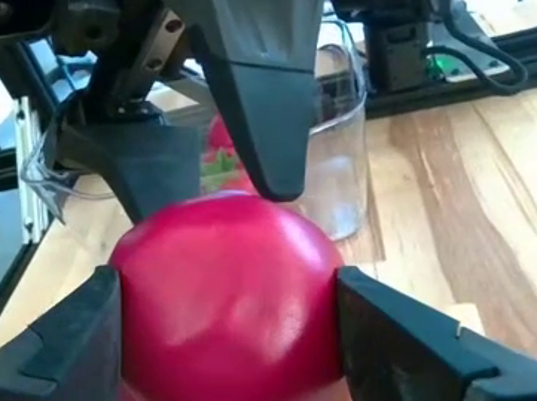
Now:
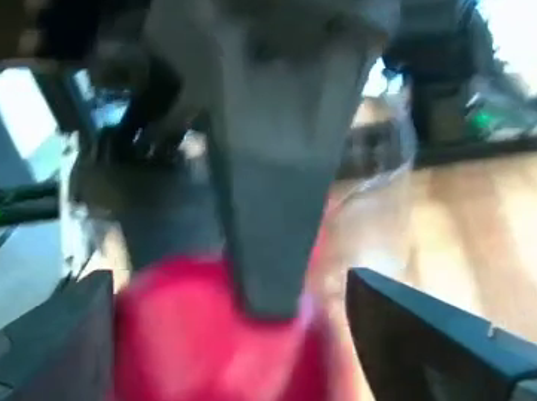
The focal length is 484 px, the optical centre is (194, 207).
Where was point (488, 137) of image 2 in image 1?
[444, 81]
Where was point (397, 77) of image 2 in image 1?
[352, 26]
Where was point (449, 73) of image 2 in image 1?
[405, 13]
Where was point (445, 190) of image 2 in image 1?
[402, 137]
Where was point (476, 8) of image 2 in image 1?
out of view
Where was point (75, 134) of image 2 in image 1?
[25, 100]
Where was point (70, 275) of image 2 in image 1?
[31, 241]
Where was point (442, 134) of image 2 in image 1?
[399, 82]
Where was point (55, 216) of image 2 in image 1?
[15, 185]
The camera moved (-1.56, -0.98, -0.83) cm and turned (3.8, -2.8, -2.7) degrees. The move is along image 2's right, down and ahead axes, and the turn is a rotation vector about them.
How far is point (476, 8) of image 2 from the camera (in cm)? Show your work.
In image 1: out of view, so can't triangulate
Estimated depth: about 38.0 cm
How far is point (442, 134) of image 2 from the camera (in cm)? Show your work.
In image 1: (399, 82)
Lens distortion: small
Corrected for the turn = (399, 82) rotated by (-3.8, 2.8, 2.7) degrees = (429, 124)
Parallax in x = 429 - 442 = -13 px
Pixels from centre = 429 - 194 = 235 px
Depth = (focal length * move right - pixels from centre * move ahead) / parallax = (484 * (-1.56) - 235 * (-0.83)) / (-13) = (-755.04 - (-195.05)) / (-13) = -559.99 / (-13) = 43.1 cm
